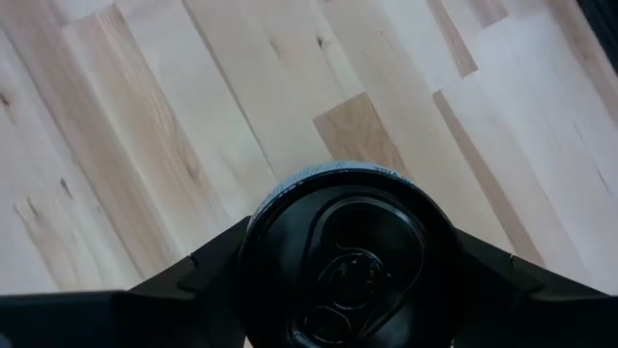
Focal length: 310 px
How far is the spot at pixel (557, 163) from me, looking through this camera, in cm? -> 23.0 centimetres
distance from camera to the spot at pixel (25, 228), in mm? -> 210 millimetres
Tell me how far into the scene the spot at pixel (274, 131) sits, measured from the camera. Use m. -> 0.224 metres
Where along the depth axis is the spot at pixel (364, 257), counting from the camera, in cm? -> 7.4 centimetres
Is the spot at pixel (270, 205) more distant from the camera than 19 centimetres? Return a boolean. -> false
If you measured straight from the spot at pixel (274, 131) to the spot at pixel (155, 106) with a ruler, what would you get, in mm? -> 87 millimetres
